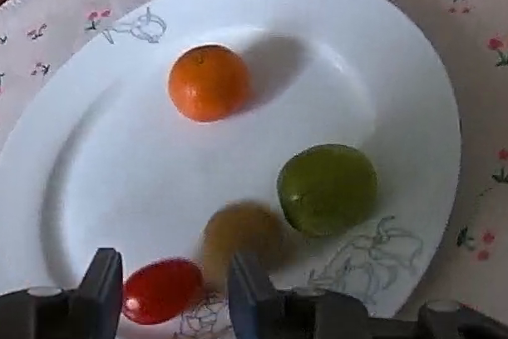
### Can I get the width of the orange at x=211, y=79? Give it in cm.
3.3 centimeters

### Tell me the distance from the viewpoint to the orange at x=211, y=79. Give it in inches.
9.6 inches

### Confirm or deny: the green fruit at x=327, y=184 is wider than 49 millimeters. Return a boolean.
false

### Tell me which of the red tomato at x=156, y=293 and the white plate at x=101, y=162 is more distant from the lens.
the white plate

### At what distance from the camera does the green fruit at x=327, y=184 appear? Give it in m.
0.189 meters

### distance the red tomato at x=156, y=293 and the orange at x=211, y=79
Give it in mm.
88 millimeters

